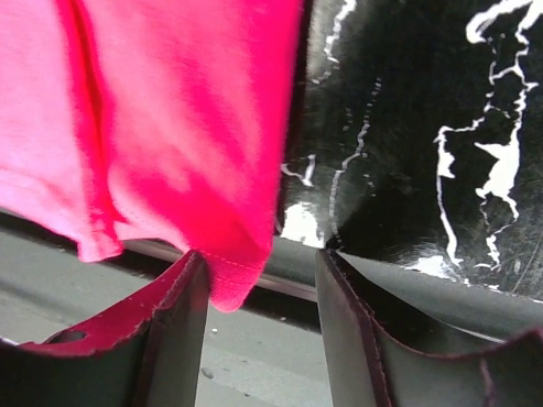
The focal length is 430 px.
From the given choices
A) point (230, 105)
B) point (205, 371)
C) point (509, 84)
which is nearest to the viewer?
point (509, 84)

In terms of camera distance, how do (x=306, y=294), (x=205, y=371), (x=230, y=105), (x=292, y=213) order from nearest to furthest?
(x=230, y=105)
(x=292, y=213)
(x=306, y=294)
(x=205, y=371)

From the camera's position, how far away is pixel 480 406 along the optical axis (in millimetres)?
45

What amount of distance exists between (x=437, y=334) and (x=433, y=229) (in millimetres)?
48

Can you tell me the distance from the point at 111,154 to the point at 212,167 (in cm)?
3.6

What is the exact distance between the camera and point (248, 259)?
14.1cm

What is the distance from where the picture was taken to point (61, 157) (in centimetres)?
14.4

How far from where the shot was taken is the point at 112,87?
123 millimetres

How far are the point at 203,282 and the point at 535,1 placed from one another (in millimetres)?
109

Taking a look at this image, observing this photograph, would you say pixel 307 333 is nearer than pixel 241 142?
No

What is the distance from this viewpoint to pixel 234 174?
124 millimetres

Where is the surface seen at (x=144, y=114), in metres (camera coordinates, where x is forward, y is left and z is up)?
(0.124, 0.037, 0.026)

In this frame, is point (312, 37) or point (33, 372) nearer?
point (33, 372)

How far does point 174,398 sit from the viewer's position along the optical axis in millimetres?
96

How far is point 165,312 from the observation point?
0.296 feet

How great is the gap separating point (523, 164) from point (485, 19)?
3.4cm

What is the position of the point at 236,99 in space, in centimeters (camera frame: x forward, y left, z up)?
(11.1, 0.9, 2.7)

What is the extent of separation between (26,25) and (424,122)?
0.112 metres

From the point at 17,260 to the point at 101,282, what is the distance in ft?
0.195

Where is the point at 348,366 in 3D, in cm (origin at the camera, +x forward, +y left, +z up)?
(9.7, -1.7, -3.7)

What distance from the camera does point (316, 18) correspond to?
97 mm

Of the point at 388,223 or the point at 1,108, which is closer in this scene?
the point at 388,223

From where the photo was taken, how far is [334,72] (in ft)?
0.338
